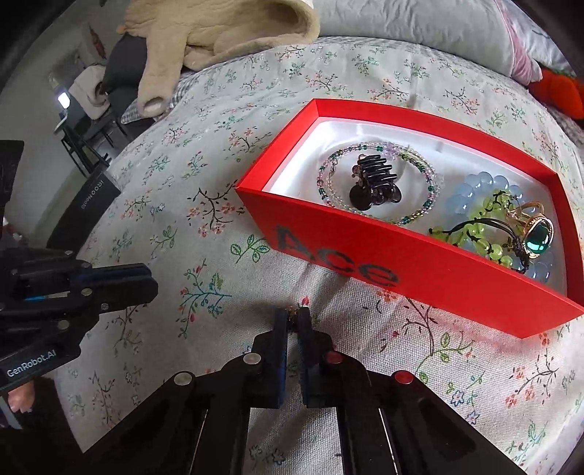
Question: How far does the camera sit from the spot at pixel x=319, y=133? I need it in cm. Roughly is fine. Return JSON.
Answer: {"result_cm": 13}

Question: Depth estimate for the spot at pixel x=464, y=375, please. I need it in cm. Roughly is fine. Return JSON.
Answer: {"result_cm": 8}

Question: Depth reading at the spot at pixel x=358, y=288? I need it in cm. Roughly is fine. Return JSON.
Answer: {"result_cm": 12}

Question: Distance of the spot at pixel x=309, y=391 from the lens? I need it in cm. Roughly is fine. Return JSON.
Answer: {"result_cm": 7}

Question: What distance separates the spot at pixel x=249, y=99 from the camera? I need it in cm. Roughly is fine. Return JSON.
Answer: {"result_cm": 29}

